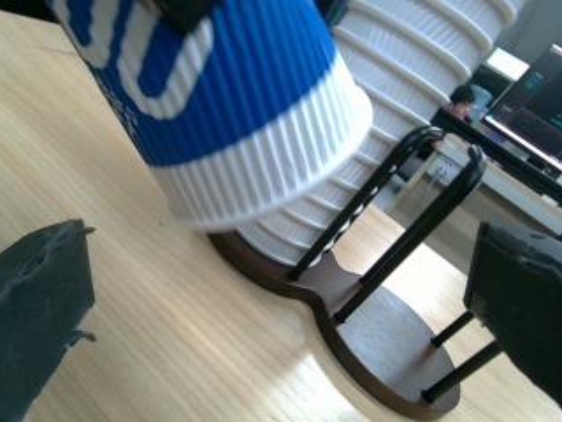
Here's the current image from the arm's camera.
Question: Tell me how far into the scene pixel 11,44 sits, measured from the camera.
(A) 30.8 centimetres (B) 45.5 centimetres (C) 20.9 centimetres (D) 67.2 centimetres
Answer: A

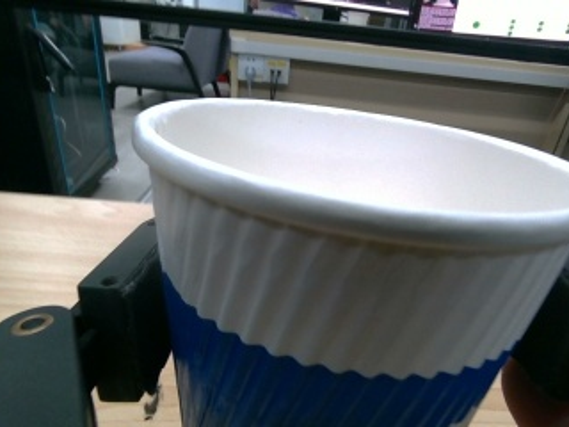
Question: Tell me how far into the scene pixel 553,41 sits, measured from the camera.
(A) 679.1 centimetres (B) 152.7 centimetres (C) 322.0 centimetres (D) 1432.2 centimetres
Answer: B

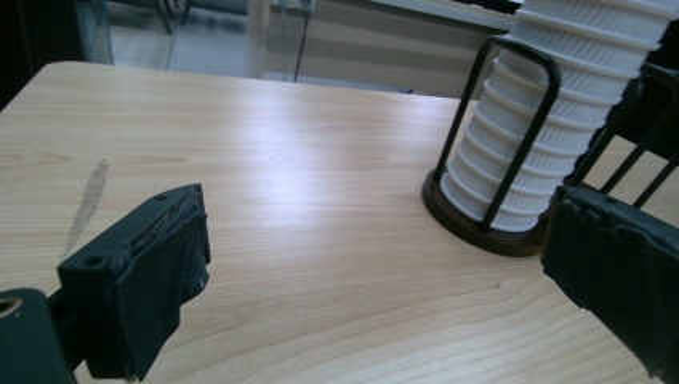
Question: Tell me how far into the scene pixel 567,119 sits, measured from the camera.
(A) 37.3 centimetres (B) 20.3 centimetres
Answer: B

